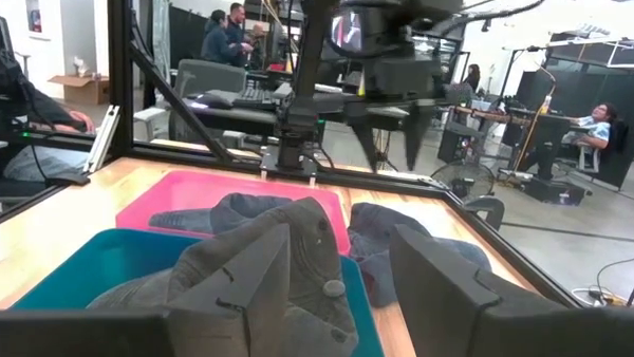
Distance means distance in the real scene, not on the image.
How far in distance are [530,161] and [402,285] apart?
4.355m

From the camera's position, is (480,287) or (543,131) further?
(543,131)

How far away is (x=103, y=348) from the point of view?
35 mm

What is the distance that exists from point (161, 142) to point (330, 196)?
48.3 cm

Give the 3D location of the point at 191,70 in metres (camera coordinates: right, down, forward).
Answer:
(-0.746, -0.645, 2.023)

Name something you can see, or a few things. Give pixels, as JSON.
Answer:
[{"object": "dark grey hat", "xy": [312, 261]}]

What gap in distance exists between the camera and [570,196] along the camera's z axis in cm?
359.3

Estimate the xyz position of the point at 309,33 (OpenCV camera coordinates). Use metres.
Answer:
(-0.015, -0.267, 0.629)

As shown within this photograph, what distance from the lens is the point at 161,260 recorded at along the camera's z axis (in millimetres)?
348

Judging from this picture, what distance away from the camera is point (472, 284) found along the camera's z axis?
6.7 centimetres

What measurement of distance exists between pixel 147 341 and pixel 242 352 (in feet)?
0.080

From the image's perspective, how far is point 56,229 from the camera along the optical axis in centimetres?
44.8

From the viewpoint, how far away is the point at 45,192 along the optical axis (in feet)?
1.747

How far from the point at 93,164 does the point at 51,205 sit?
15.9 centimetres

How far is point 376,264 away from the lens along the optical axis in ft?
1.338

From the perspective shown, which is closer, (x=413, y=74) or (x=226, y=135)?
(x=413, y=74)

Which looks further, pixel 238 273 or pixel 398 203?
pixel 398 203

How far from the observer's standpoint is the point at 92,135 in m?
0.746
